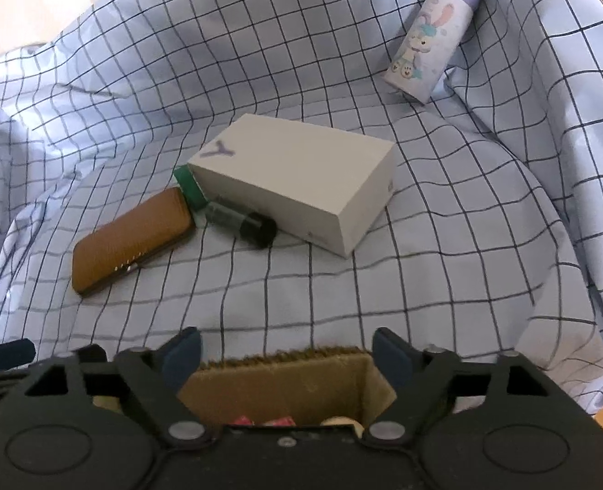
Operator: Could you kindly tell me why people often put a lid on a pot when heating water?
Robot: A lid keeps the heat in, so the water boils sooner.
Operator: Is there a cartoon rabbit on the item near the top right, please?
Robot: Yes, there is a cartoon rabbit on it.
Operator: What's the camera depth reading for the point at (x=290, y=417)?
Robot: 8.6 in
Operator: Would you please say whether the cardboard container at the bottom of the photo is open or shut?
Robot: It is open at the top, with some things visible inside.
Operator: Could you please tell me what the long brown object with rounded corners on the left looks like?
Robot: It looks like a brown case, perhaps for glasses.
